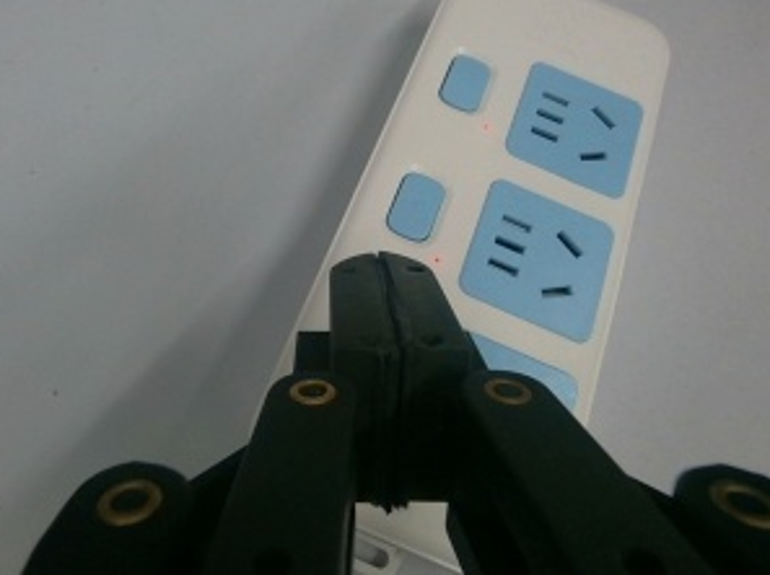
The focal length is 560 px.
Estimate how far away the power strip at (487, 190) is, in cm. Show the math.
Physical span ~ 7.0 cm
Edge pixels: (369, 163), (630, 223)
Span in the image = sqrt((630 - 369)**2 + (223 - 163)**2) = 268 px
Distance from the camera = focal length * physical span / span in the image = 560 * 7.0 / 268 = 14.6 cm
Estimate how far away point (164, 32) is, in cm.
18.8
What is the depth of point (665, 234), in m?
0.181
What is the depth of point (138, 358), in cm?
15.2
